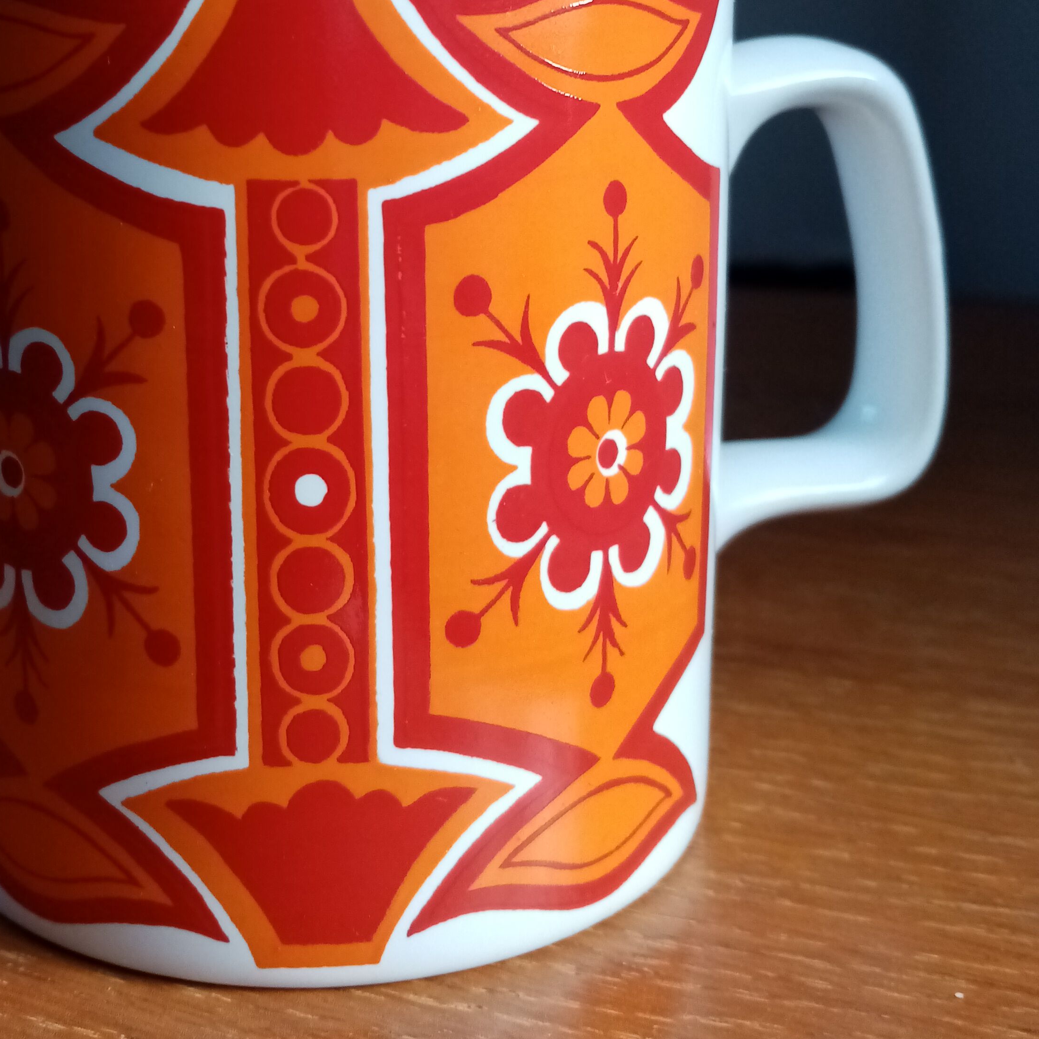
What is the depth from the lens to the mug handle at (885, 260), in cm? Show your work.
Edges: (839, 43), (830, 508)
Actual span across the line of sight ≈ 4.7 cm
Span in the image = √((839 − 830)² + (508 − 43)²) = 465 px
Focal length ≈ 1470 px
Distance from the camera = focal length × actual span / span in the image = 1470 × 4.7 / 465 = 14.9 cm
